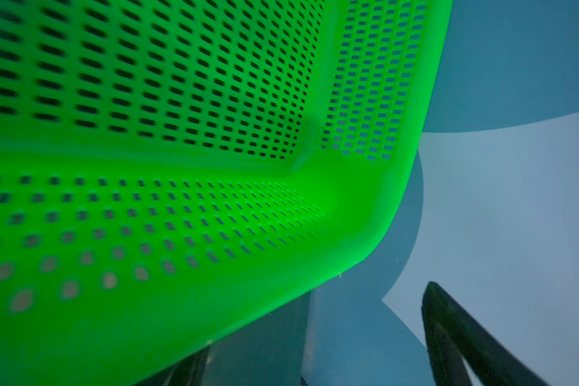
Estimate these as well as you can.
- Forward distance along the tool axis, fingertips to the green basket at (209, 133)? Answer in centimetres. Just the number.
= 8.3
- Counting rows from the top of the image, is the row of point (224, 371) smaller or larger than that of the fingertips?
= larger
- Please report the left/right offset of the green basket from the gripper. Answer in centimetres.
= 6.6 left
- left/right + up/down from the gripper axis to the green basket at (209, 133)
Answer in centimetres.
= 6.6 left; 4.7 up
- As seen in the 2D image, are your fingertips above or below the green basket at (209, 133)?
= below
